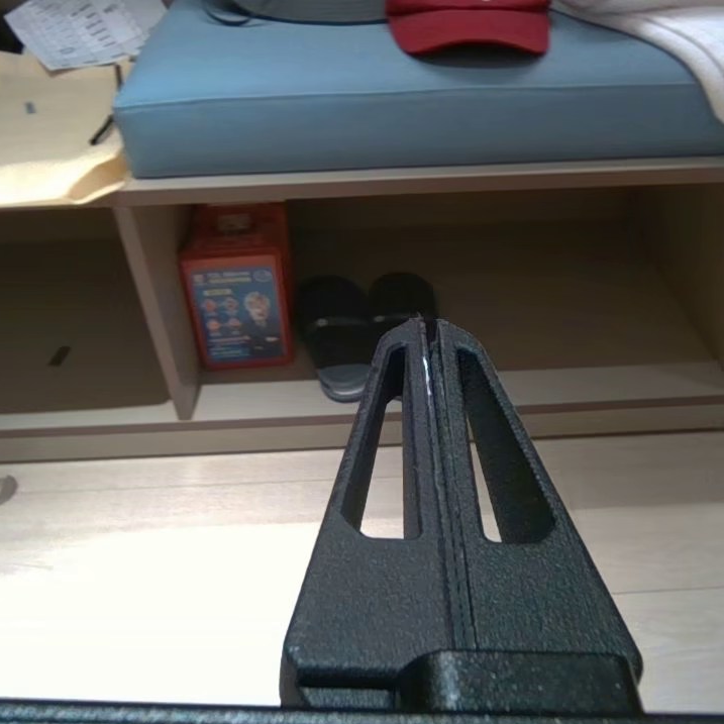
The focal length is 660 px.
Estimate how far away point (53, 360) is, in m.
1.016
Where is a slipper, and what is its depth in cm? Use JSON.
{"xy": [334, 324], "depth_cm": 100.8}
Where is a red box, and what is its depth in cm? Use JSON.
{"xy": [235, 255], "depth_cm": 88.3}
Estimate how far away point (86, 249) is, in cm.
122.7
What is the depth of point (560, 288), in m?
1.124
